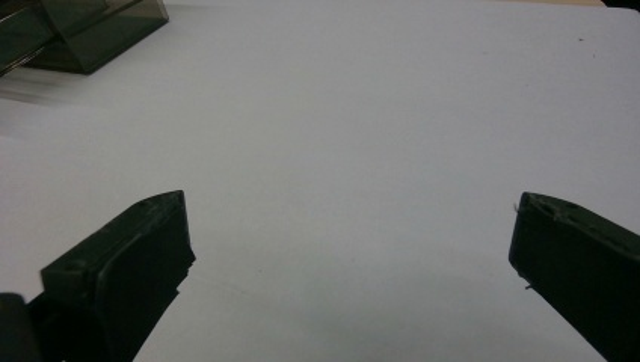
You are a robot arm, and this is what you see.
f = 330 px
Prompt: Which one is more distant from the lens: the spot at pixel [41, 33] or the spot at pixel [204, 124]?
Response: The spot at pixel [41, 33]

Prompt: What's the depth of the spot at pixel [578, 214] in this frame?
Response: 0.071 m

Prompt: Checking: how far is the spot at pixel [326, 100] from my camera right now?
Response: 0.252 m

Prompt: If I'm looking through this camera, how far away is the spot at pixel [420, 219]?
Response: 0.171 m

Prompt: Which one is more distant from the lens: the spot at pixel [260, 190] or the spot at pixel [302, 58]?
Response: The spot at pixel [302, 58]

